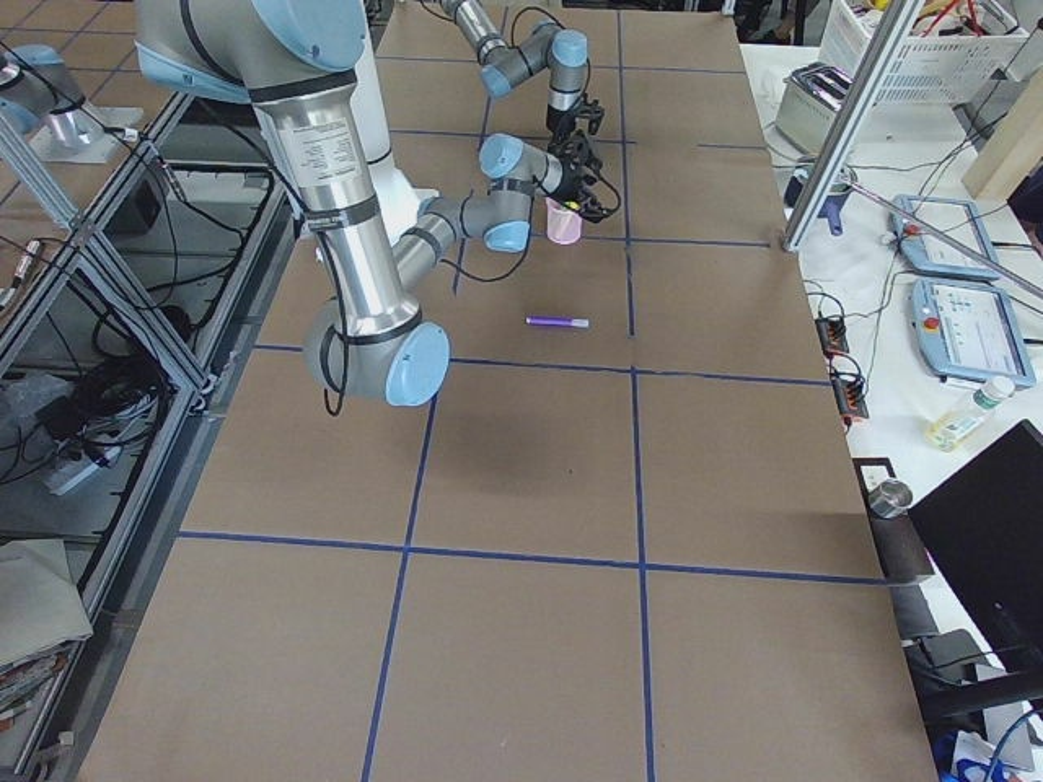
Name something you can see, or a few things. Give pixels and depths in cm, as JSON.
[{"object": "purple highlighter pen", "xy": [550, 321], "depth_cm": 130.8}, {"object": "blue saucepan with lid", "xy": [840, 193], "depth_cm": 164.0}, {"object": "black monitor", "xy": [981, 522], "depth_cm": 85.2}, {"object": "aluminium frame post", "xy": [897, 28], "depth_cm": 101.4}, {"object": "metal grabber stick", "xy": [1016, 277], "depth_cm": 151.2}, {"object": "steel cup", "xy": [892, 499], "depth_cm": 109.3}]
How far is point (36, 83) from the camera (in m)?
1.541
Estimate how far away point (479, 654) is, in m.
0.932
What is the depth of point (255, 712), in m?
0.888
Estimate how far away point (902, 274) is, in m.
1.551
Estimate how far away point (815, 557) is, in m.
1.018
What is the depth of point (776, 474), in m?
1.109
